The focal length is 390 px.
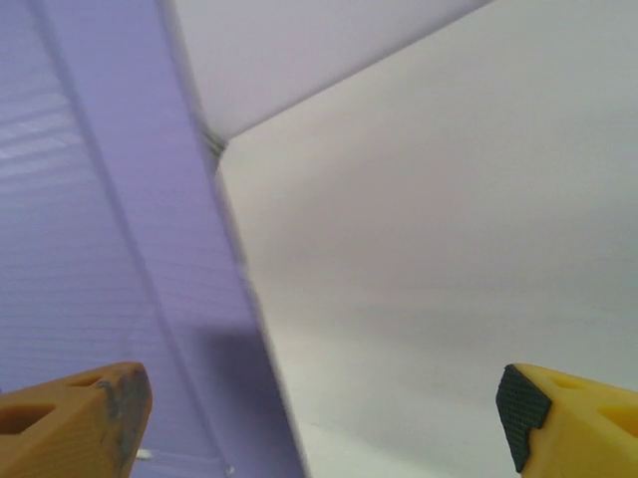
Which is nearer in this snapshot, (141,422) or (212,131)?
(141,422)

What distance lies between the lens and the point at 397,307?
34.6cm

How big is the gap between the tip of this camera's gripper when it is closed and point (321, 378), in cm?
28.9

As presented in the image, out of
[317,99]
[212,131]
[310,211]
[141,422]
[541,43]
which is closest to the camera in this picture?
[141,422]

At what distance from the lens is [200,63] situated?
0.73m

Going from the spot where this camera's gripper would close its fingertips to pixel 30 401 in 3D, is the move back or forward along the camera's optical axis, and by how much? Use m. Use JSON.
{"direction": "back", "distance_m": 0.020}

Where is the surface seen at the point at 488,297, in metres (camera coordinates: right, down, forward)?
(0.126, 0.044, 0.291)

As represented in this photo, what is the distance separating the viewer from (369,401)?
1.045ft

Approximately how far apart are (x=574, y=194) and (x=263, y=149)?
568mm

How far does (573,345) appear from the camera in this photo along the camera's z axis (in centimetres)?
23.7

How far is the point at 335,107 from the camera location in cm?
62.3

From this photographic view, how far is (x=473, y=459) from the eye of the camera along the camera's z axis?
24.5cm

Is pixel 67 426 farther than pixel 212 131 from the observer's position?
No

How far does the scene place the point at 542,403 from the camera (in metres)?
0.08

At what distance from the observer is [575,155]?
29.7 cm

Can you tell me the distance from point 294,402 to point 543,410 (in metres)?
0.33

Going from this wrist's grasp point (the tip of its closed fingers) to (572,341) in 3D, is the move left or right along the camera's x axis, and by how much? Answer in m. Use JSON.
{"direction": "right", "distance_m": 0.155}

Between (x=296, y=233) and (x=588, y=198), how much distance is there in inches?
13.13

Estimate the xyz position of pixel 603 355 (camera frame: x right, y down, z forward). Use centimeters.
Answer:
(16.5, 6.8, 22.5)

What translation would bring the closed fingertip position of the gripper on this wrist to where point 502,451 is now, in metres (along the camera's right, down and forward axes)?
(0.110, 0.095, 0.142)

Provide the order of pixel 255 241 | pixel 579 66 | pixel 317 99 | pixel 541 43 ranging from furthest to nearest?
pixel 317 99
pixel 255 241
pixel 541 43
pixel 579 66

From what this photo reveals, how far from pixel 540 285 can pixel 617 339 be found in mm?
55

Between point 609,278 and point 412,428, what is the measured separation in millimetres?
166

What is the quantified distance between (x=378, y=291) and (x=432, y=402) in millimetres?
116

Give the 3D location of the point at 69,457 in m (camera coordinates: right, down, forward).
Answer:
(-0.044, 0.039, 0.068)

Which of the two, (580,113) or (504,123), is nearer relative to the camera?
(580,113)

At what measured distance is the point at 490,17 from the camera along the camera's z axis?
0.45m
